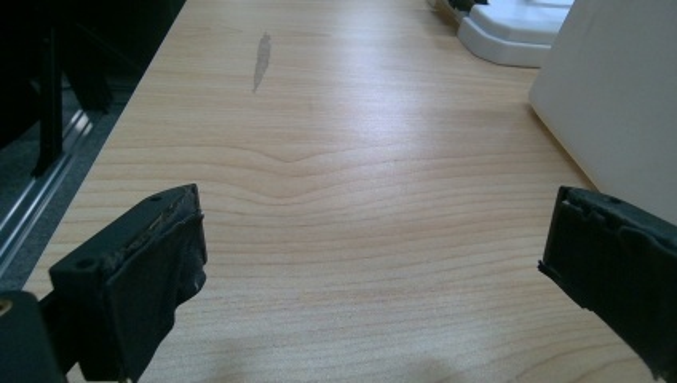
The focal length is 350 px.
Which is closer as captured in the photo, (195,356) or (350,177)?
(195,356)

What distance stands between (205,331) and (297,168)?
0.324 feet

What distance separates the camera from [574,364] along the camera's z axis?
0.446 feet

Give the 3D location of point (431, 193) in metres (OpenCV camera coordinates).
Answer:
(0.052, 0.001, 0.195)

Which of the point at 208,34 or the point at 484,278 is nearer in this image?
the point at 484,278

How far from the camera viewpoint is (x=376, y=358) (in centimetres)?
12.9

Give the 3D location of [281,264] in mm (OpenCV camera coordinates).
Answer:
(-25, 32, 153)

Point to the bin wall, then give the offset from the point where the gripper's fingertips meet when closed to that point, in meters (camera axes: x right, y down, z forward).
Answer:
(623,104), offset (0.151, -0.057, 0.080)

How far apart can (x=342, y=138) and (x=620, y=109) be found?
0.161 metres

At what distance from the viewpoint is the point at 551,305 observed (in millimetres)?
153

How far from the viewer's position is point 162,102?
9.00 inches

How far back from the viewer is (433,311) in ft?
0.475

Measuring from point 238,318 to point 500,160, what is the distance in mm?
185

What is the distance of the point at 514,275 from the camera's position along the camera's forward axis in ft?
0.533

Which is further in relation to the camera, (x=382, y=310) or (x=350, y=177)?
(x=350, y=177)

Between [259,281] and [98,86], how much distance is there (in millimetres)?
1394

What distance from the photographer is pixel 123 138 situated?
0.658 feet

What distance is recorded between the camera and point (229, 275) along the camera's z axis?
0.483 feet
